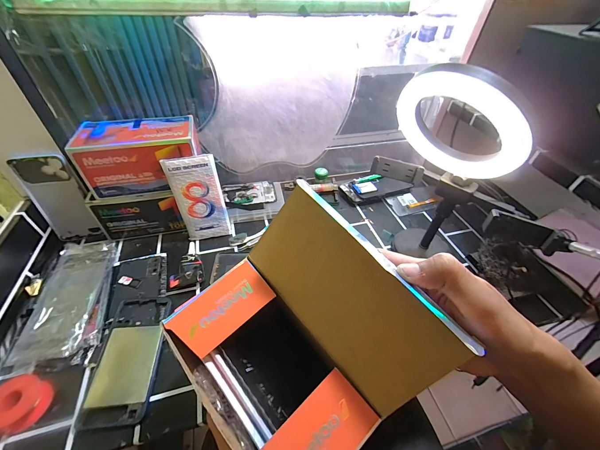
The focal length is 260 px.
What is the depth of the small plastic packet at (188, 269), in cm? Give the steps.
Endpoints: (168, 278), (204, 278)
True span ≈ 6.0 cm
Span in pixels = 204 - 168 = 36 px
Depth = focal length · true span / span in pixels = 260 · 6.0 / 36 = 43.3 cm
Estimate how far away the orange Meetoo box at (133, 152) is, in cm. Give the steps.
Endpoints: (66, 153), (200, 146)
True span ≈ 23.3 cm
Span in pixels = √((200 - 66)² + (153 - 146)²) = 134 px
Depth = focal length · true span / span in pixels = 260 · 23.3 / 134 = 45.2 cm
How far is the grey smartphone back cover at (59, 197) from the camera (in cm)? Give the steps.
Endpoints: (32, 156), (87, 237)
True span ≈ 17.3 cm
Span in pixels = √((87 - 32)² + (237 - 156)²) = 98 px
Depth = focal length · true span / span in pixels = 260 · 17.3 / 98 = 45.9 cm
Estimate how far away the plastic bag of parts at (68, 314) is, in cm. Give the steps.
Endpoints: (95, 242), (32, 367)
True span ≈ 21.7 cm
Span in pixels = √((95 - 32)² + (367 - 242)²) = 140 px
Depth = focal length · true span / span in pixels = 260 · 21.7 / 140 = 40.3 cm
